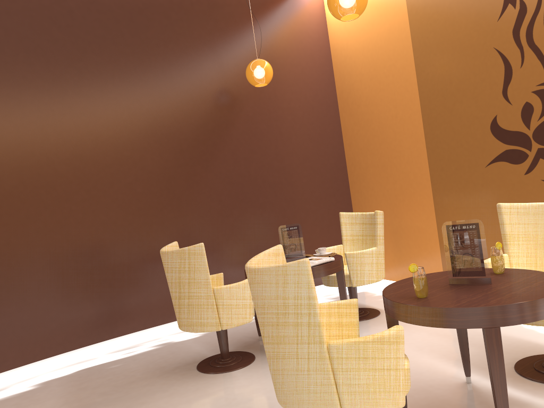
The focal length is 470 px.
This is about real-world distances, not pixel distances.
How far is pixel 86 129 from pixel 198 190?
133 centimetres

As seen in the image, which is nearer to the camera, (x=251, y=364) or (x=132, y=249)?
(x=251, y=364)

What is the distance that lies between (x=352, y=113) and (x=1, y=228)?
13.3 ft

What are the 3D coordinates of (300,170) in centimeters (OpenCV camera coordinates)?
(36, -42, 590)

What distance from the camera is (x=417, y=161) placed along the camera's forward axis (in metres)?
4.92

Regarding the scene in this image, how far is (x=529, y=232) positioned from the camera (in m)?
3.15

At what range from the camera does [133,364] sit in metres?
4.10

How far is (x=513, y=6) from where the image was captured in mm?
3669

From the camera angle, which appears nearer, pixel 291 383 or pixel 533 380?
pixel 291 383

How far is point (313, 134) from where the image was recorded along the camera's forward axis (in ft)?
19.7

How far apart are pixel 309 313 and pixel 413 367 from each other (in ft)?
5.64

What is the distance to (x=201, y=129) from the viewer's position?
211 inches

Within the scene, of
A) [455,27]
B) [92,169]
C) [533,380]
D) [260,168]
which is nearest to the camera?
[533,380]

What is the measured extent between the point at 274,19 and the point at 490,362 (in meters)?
4.93

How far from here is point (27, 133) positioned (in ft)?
14.3

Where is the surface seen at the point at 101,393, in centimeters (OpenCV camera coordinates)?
(-127, 141, 351)

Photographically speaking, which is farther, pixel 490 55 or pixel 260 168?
pixel 260 168

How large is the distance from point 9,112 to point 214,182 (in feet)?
7.00

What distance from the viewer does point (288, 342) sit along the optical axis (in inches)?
75.0

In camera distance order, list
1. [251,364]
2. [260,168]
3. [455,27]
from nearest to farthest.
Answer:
[251,364] < [455,27] < [260,168]

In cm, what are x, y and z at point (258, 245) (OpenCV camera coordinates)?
(-16, 50, 561)

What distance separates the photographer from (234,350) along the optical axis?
411cm

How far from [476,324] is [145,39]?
4.46 meters
